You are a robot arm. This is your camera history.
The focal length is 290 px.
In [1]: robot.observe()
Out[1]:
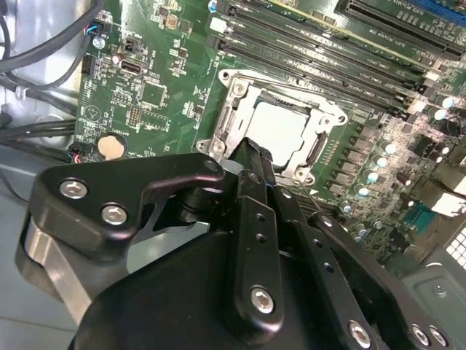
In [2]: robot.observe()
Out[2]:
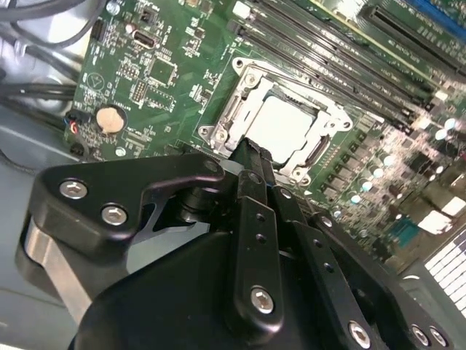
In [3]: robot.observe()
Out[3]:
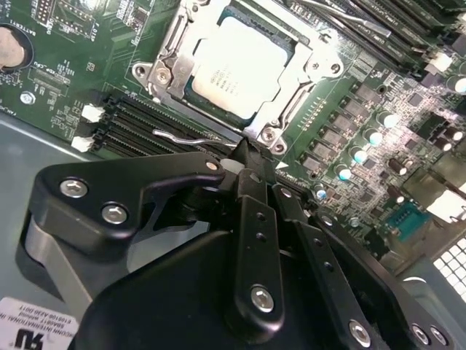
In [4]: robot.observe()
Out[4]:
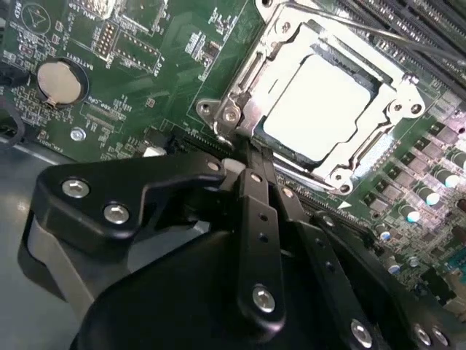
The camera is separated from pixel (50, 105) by 14 centimeters.
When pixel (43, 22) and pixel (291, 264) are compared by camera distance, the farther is pixel (43, 22).
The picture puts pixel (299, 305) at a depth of 8 centimeters.
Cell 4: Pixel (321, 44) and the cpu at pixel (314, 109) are 3 centimeters apart.
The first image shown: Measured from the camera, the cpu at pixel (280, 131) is 22 centimeters away.
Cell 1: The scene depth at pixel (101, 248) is 7 centimeters.
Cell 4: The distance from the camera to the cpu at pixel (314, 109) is 14 centimeters.
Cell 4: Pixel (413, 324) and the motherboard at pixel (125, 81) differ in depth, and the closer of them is pixel (413, 324).
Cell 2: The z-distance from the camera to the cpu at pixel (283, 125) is 21 centimeters.
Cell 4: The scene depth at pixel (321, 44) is 13 centimeters.
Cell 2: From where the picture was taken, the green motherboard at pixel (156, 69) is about 20 centimeters away.
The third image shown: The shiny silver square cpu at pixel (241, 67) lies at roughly 16 centimeters from the camera.
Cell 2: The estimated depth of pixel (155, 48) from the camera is 20 centimeters.
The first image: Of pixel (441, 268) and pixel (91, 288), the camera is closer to pixel (91, 288).
